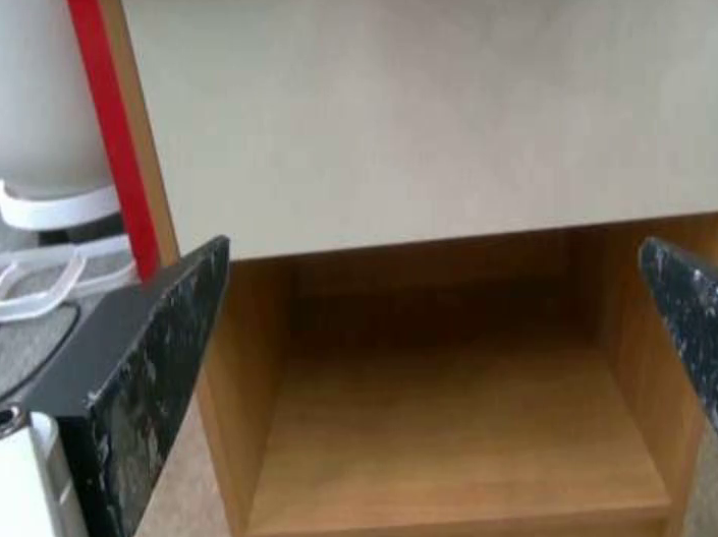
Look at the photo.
Does the table seen at column 449, row 120 sit beyond the 150 mm mark from the camera? Answer in JSON. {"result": true}
How far is it from the spot at column 638, row 489 over to the table seen at column 449, row 120, in millimetres? Answer in JSON. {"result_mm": 313}
What distance is the spot at column 638, row 489 from the camera at, in millimetres? Answer in JSON. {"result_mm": 421}
Tell me if the spot at column 67, row 467 is nearer to the camera than 30 mm. Answer in JSON. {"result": false}
